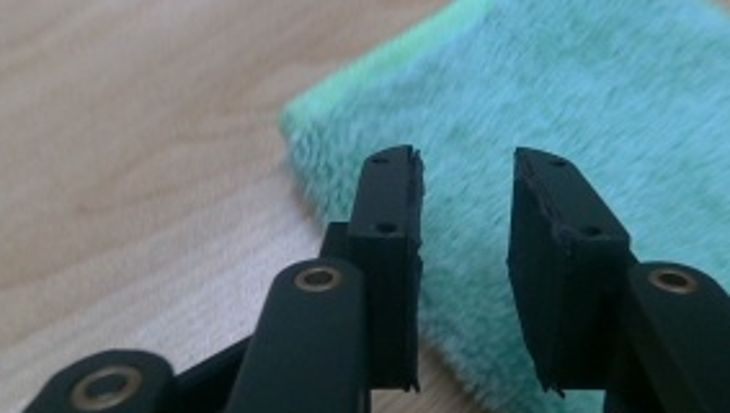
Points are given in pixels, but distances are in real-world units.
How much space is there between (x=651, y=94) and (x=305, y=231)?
0.095m

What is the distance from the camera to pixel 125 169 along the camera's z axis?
0.460 ft

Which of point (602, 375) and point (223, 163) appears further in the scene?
point (223, 163)

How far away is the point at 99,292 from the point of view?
130mm

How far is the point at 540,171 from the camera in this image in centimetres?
8.8

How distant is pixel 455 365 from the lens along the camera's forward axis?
0.104 m

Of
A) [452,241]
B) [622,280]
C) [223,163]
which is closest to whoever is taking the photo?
[622,280]

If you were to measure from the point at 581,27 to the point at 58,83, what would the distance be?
0.134 meters

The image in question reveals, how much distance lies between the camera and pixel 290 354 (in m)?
0.062

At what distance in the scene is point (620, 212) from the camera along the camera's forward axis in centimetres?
12.0

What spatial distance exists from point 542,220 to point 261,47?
0.326 feet

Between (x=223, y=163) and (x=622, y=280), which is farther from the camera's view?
(x=223, y=163)

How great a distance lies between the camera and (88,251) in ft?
0.437

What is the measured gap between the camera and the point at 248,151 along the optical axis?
14.2 cm

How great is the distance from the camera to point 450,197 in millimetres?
117

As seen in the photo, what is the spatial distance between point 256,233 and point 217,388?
0.068 m

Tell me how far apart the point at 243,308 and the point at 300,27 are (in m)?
0.076

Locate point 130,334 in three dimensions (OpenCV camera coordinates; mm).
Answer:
(-50, 28, 127)

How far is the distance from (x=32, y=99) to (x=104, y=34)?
24mm

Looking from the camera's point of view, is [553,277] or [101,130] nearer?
[553,277]

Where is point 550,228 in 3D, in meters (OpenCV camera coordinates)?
(0.026, 0.003, 0.077)

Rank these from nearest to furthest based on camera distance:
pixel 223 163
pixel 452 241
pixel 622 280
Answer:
pixel 622 280 < pixel 452 241 < pixel 223 163

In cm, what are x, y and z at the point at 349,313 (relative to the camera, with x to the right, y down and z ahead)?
(-0.2, 1.3, 6.7)
